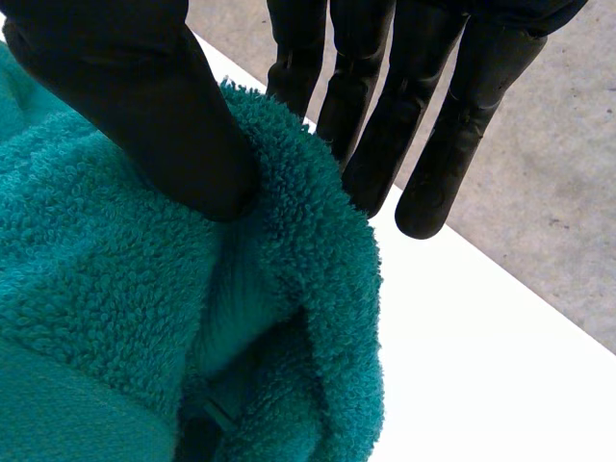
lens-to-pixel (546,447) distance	331 mm
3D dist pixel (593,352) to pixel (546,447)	295 mm
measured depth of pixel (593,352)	543 mm
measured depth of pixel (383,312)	365 mm
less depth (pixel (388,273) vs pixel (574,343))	pixel (388,273)
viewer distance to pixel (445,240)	595 mm
